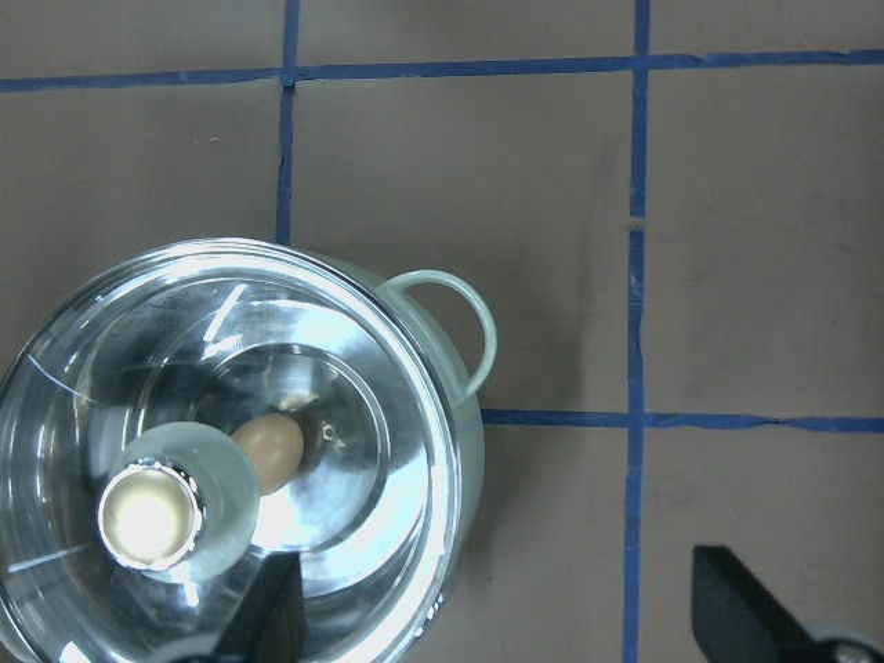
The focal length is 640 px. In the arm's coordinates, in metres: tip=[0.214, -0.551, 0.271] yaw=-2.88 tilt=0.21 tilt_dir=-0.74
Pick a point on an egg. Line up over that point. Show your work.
Egg: pixel (271, 438)
Spot straight below the gripper: (510, 450)
Gap right in the picture: about -0.138 m
Gap up in the picture: about 0.014 m
Picture right, in the arm's axes = (cos(yaw), sin(yaw)) = (cos(-2.88), sin(-2.88)) = (-0.966, -0.259)
Picture up, in the arm's axes = (-sin(yaw), cos(yaw)) = (0.259, -0.966)
Move = gap right * picture right + gap up * picture up = -0.138 * (-0.966, -0.259) + 0.014 * (0.259, -0.966) = (0.137, 0.022) m
Target = tip + move = (0.214, -0.551) + (0.137, 0.022) = (0.351, -0.529) m
Length of the move = sqrt(0.137^2 + 0.022^2) = 0.139 m
Lined up before moving (within 0.02 m)? 0.139 >= 0.02, so no
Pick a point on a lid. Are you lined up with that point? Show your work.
Lid: pixel (218, 334)
Spot straight below the gripper: (510, 450)
Gap right in the picture: about -0.174 m
Gap up in the picture: about 0.077 m
Picture right, in the arm's axes = (cos(yaw), sin(yaw)) = (cos(-2.88), sin(-2.88)) = (-0.966, -0.259)
Picture up, in the arm's axes = (-sin(yaw), cos(yaw)) = (0.259, -0.966)
Move = gap right * picture right + gap up * picture up = -0.174 * (-0.966, -0.259) + 0.077 * (0.259, -0.966) = (0.188, -0.029) m
Target = tip + move = (0.214, -0.551) + (0.188, -0.029) = (0.402, -0.580) m
Length of the move = sqrt(0.188^2 + (-0.029)^2) = 0.190 m
Lined up (within 0.02 m)? 0.190 >= 0.02, so no
